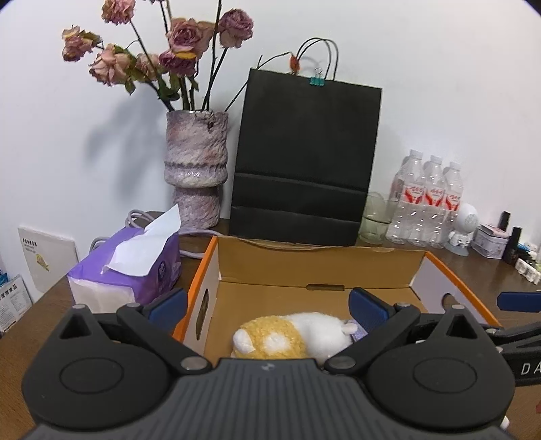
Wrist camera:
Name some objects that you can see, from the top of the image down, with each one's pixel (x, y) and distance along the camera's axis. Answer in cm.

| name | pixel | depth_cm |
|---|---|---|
| dried pink rose | [235, 26] | 30.0 |
| dried pink rose | [190, 35] | 28.0 |
| dried pink rose | [169, 60] | 30.0 |
| dried pink rose | [148, 67] | 36.0 |
| dried pink rose | [109, 68] | 27.7 |
| teal binder clip | [317, 80] | 40.4 |
| black paper bag | [305, 154] | 44.2 |
| ceramic flower vase | [195, 160] | 44.0 |
| clear plastic bottle | [407, 186] | 50.4 |
| clear plastic bottle | [454, 191] | 49.8 |
| clear drinking glass | [379, 209] | 54.7 |
| clear plastic bottle | [434, 211] | 51.6 |
| grey cable | [134, 214] | 49.2 |
| orange cardboard box | [237, 281] | 35.4 |
| purple tissue pack | [103, 289] | 21.3 |
| yellow white plush toy | [320, 336] | 21.1 |

